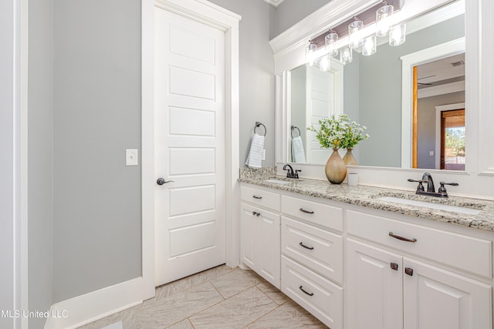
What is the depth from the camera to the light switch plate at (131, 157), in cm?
167.4
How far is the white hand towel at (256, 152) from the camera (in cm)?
235.0
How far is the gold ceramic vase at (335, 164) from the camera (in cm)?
181.3
